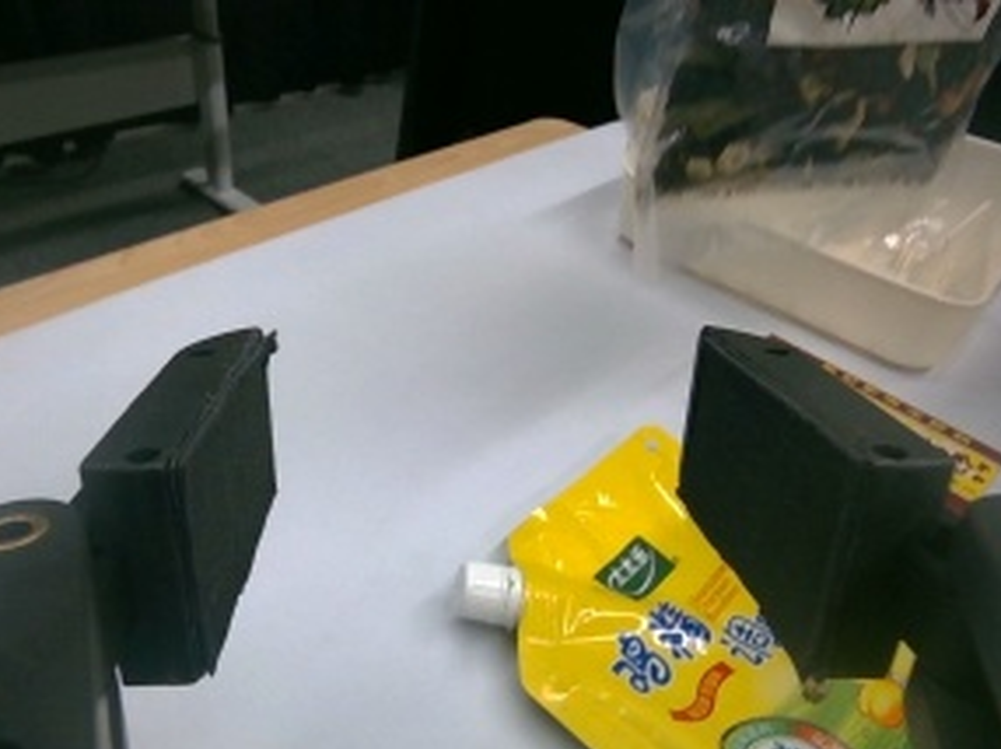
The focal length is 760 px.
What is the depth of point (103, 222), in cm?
184.9
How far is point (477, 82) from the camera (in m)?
1.545
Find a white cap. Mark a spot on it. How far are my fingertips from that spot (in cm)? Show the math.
Where the fingertips would meet: at (467, 387), depth: about 10.8 cm
White cap: at (488, 589), depth: about 26.1 cm
Ahead = object depth - fingertip depth = 26.1 - 10.8 = 15.3 cm
Right of the fingertips: about 1.4 cm
Down from the fingertips: about 6.2 cm
Straight-line distance = sqrt(ahead^2 + right^2 + down^2) = sqrt(15.3^2 + 1.4^2 + 6.2^2) = 16.6 cm
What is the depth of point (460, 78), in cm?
154.3
